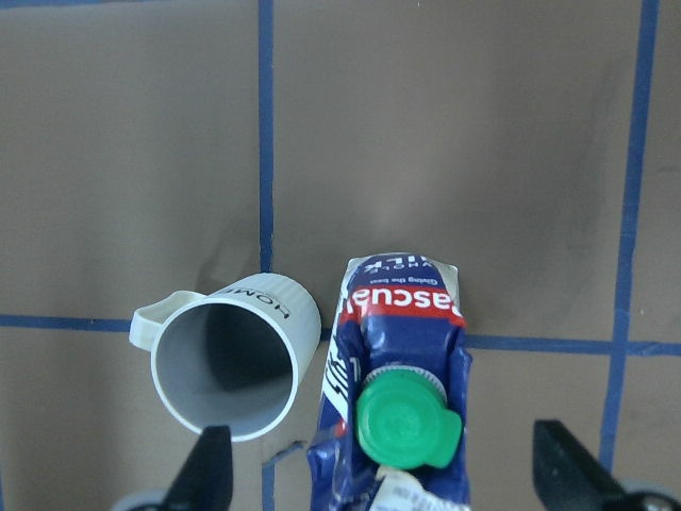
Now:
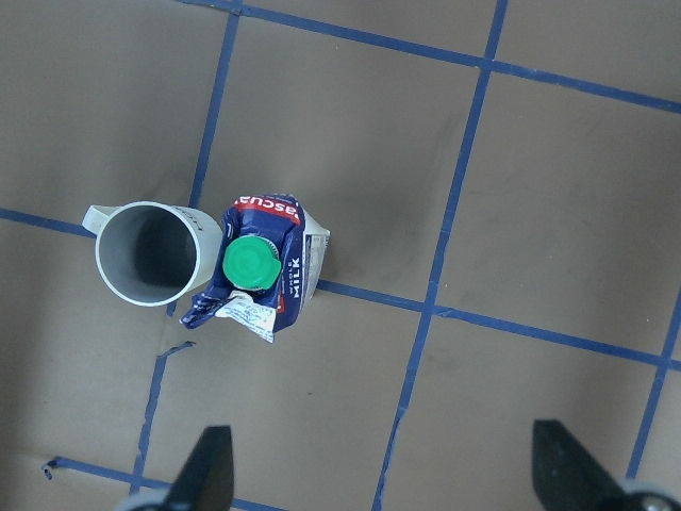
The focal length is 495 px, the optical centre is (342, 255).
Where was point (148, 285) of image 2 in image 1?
[233, 394]
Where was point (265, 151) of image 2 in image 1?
[346, 176]
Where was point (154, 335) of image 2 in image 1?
[253, 439]
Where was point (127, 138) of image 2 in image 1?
[164, 198]
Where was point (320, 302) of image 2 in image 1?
hidden
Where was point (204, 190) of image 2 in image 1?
[276, 244]
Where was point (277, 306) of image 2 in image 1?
[467, 493]
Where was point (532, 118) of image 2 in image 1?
out of view
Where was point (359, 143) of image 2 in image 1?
[476, 135]
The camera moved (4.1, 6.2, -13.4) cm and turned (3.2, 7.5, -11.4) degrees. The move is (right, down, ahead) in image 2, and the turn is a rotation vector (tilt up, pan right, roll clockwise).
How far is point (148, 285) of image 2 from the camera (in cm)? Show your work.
In image 1: (233, 394)
Lens distortion: small
Without the rotation = (233, 394) rotated by (-3.2, -7.5, 11.4) degrees = (130, 398)
Shift in y = 398 - 285 = 113 px
Pixels from centre = 398 - 255 = 143 px
Depth = (focal length * move down - pixels from centre * move ahead) / shift = (495 * 6.2 - 143 * (-13.4)) / 113 = (3069 - (-1916.2)) / 113 = 4985.2 / 113 = 44.1 cm
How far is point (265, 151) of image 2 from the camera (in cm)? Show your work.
In image 1: (346, 176)
Lens distortion: small
Without the rotation = (346, 176) rotated by (-3.2, -7.5, 11.4) degrees = (294, 200)
Shift in y = 200 - 151 = 49 px
Pixels from centre = 200 - 255 = -55 px
Depth = (focal length * move down - pixels from centre * move ahead) / shift = (495 * 6.2 - (-55) * (-13.4)) / 49 = (3069 - 737) / 49 = 2332 / 49 = 47.6 cm
